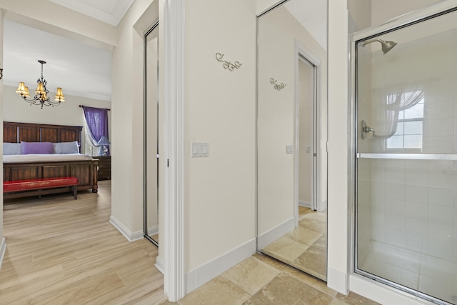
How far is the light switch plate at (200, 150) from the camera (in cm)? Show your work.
Endpoints: (191, 149), (209, 149)
Physical span ≈ 13.6 cm
Apparent span = 209 - 191 = 18 px
Focal length ≈ 210 px
Depth = focal length × physical span / apparent span = 210 × 13.6 / 18 = 158.7 cm
